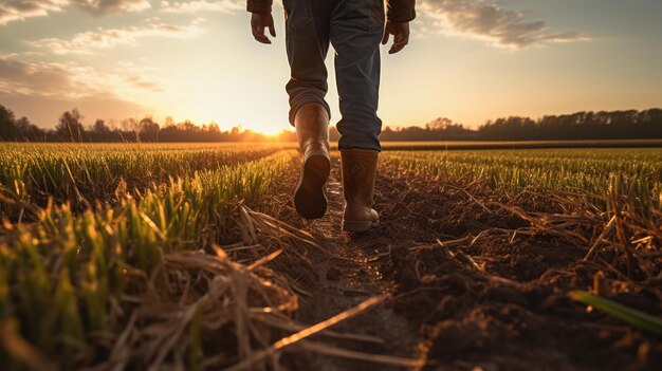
The real-world width of the boot shaft at (359, 177) is close to 0.11 m.
The real-world width of the boot sole at (313, 187) is close to 0.09 m.
The longest visible dimension of the rubber boot at (312, 161) is 0.40 m.
The scene depth at the boot sole at (313, 187) is 1.59 m.
The vector from the boot shaft at (359, 177) to the boot sole at (313, 187) has a length of 0.18 m.
